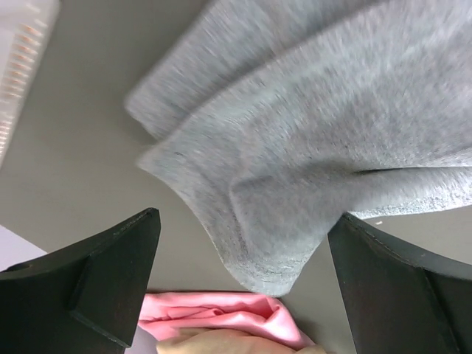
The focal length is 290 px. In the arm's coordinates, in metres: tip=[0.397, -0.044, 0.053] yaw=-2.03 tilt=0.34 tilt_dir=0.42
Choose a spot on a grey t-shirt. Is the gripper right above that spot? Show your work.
Grey t-shirt: pixel (332, 133)
Spot straight below the gripper: (250, 191)
Gap right in the image: about 0.038 m
Gap up in the image: about 0.041 m
Image right, in the arm's axes = (cos(yaw), sin(yaw)) = (cos(-2.03), sin(-2.03)) = (-0.443, -0.896)
Image up, in the arm's axes = (-sin(yaw), cos(yaw)) = (0.896, -0.443)
Move = gap right * image right + gap up * image up = 0.038 * (-0.443, -0.896) + 0.041 * (0.896, -0.443) = (0.020, -0.052) m
Goal = tip + move = (0.397, -0.044) + (0.020, -0.052) = (0.417, -0.096) m
Distance to move = sqrt(0.020^2 + (-0.052)^2) = 0.056 m
Lined up (within 0.02 m)? 0.056 >= 0.02, so no
